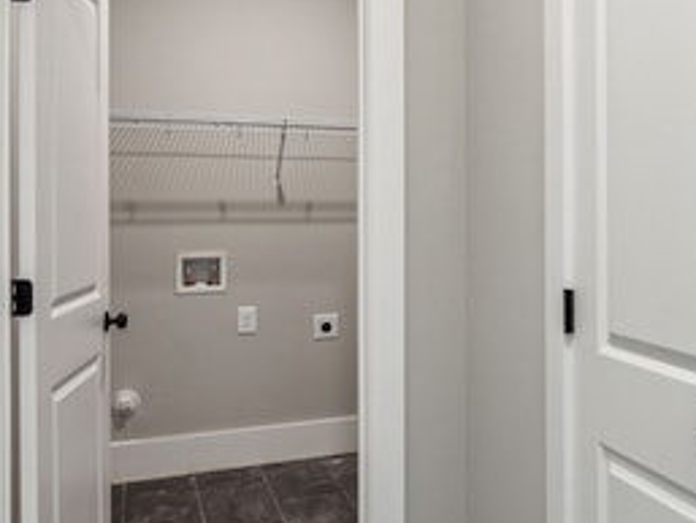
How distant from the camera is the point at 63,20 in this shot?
2263 mm

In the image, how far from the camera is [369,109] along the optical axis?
2060 mm

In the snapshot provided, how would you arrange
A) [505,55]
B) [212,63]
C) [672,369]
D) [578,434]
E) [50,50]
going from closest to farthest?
[672,369] → [578,434] → [505,55] → [50,50] → [212,63]

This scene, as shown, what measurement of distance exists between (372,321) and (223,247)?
6.50ft

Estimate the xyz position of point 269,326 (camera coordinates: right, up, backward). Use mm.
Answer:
(-341, -312, -4008)

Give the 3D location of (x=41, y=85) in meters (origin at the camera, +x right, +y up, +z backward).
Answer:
(-0.71, 0.44, -2.11)

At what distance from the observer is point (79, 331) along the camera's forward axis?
240 cm

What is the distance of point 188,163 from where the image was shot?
387cm

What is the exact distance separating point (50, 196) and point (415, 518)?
49.3 inches

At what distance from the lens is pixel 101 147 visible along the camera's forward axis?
2664 millimetres

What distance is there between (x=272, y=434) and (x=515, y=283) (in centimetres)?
244

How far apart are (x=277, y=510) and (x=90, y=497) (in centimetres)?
104

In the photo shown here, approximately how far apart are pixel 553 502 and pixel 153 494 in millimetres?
2502

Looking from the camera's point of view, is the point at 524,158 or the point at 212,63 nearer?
the point at 524,158

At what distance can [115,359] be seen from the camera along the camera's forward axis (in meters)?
3.84

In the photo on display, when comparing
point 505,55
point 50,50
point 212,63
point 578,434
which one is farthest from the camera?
point 212,63

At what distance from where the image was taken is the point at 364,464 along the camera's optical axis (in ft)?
6.89

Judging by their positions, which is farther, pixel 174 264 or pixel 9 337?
pixel 174 264

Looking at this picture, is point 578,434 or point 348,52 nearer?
point 578,434

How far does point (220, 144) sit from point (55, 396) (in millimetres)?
1921

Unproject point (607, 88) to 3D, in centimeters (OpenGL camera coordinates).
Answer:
(48, 32, -133)

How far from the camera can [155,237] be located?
152 inches

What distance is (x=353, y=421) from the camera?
4.07 metres
